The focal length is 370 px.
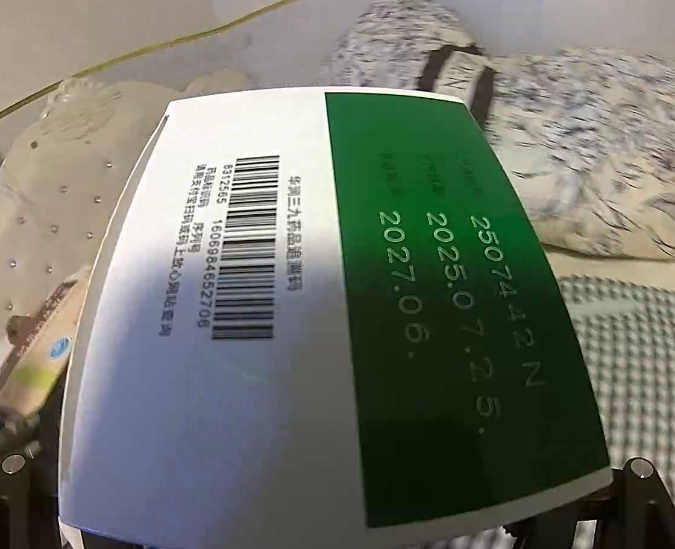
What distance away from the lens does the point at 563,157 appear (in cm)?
43.3

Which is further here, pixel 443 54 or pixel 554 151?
pixel 443 54

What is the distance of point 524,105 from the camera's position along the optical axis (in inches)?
18.46

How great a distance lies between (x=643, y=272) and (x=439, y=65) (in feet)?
1.503

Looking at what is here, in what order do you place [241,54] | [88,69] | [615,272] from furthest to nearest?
[241,54]
[88,69]
[615,272]

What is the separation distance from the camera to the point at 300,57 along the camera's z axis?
1337mm

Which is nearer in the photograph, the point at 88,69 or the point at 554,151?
the point at 554,151

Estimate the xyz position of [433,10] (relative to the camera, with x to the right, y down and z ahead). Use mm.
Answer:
(240, -647, 724)

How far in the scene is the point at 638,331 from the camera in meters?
0.341

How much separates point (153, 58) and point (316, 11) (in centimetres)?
66.6

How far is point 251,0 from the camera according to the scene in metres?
1.251

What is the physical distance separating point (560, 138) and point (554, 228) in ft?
0.434

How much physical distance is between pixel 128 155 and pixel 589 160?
1278mm

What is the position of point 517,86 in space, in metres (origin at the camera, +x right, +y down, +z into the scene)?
(0.298, -0.308, 0.505)

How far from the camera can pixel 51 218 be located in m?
0.871

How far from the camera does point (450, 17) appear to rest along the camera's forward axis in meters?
0.715

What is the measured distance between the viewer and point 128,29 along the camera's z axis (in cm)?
105.4
